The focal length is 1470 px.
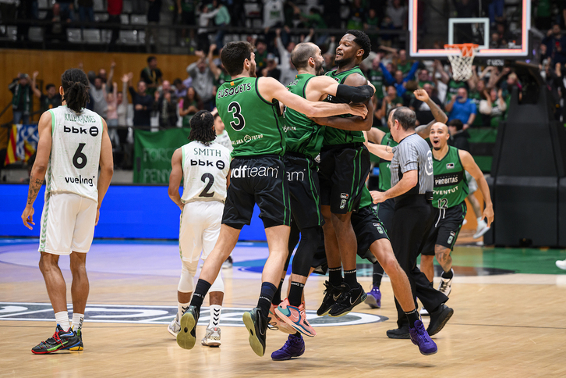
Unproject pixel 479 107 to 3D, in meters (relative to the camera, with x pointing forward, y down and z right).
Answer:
(36.03, -1.99, 4.81)

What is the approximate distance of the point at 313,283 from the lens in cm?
2187

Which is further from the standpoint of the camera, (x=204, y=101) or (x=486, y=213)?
(x=204, y=101)

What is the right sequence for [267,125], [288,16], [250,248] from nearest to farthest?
[267,125]
[250,248]
[288,16]

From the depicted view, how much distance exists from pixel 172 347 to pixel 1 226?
23256mm

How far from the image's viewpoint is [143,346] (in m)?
13.5

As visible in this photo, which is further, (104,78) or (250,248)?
(104,78)

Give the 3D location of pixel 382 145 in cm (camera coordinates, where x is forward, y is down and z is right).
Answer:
(1756, -52, 118)

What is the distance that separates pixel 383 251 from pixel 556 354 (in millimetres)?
1739

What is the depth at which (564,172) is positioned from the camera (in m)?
31.8

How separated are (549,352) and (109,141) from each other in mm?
4459

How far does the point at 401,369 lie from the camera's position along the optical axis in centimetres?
1185

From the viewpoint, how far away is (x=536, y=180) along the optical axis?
104 feet

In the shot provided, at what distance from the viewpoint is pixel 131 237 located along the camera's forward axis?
35.2 metres

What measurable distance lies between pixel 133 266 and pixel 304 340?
1176 cm

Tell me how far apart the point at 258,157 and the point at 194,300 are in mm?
1345

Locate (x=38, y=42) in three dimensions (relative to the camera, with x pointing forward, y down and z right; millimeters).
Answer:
(45031, -4465, -7465)

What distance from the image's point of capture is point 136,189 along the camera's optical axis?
34469mm

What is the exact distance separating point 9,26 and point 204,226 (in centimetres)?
3191

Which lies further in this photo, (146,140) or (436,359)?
(146,140)

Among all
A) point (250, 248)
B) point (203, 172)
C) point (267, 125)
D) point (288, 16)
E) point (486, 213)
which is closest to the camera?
point (267, 125)

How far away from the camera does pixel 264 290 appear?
1161cm

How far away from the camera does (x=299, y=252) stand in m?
12.5
